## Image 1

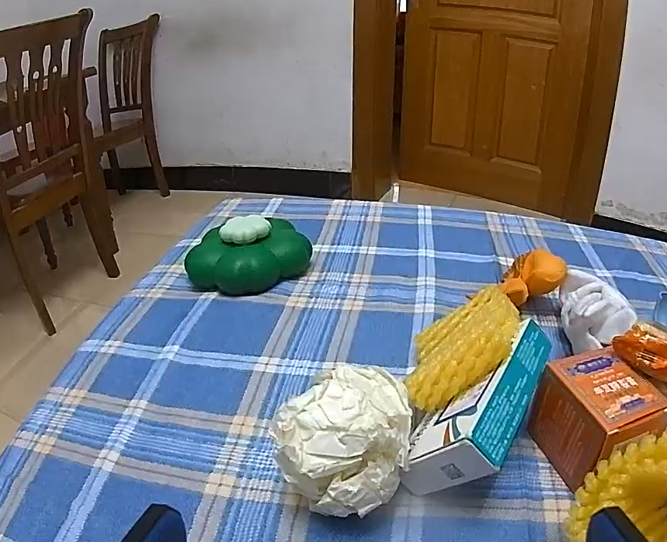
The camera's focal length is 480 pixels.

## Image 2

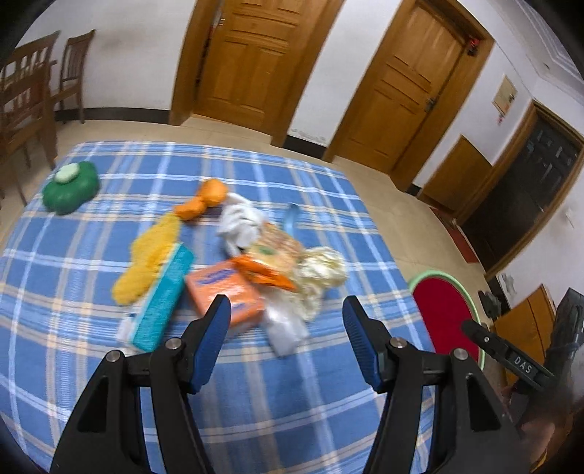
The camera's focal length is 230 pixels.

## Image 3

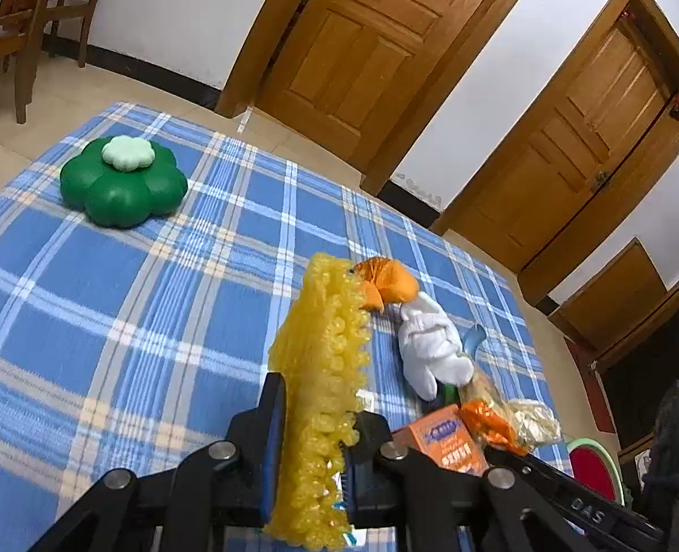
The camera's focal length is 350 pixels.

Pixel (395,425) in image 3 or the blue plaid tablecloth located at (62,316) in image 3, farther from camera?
pixel (395,425) in image 3
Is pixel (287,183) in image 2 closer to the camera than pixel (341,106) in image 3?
yes
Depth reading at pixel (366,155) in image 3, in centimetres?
191.7 centimeters
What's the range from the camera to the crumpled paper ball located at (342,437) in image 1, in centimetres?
15.8 centimeters
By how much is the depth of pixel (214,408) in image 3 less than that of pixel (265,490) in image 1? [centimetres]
3.7 centimeters
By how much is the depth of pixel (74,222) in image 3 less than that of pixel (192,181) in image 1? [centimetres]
214.8 centimeters
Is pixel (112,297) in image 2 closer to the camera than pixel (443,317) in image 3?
yes
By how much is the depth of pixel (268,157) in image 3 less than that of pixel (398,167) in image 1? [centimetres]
188.7 centimeters
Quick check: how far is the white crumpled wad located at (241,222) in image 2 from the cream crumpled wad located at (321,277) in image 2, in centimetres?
8.6 centimeters
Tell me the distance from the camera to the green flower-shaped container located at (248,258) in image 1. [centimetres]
33.4 centimeters
